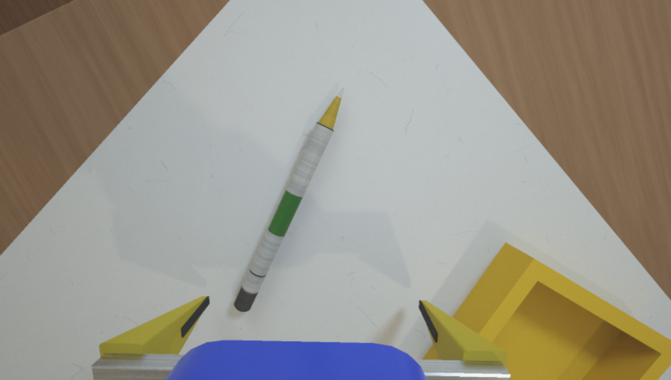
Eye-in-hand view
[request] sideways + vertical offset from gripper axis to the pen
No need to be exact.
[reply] Left 11 mm; up 47 mm.
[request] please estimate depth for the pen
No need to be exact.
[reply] About 125 mm.
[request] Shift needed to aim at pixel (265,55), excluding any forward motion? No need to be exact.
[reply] Left 21 mm; up 113 mm.
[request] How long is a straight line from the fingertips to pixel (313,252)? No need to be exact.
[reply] About 23 mm.
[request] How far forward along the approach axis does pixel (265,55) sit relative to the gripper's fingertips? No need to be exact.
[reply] About 10 mm.
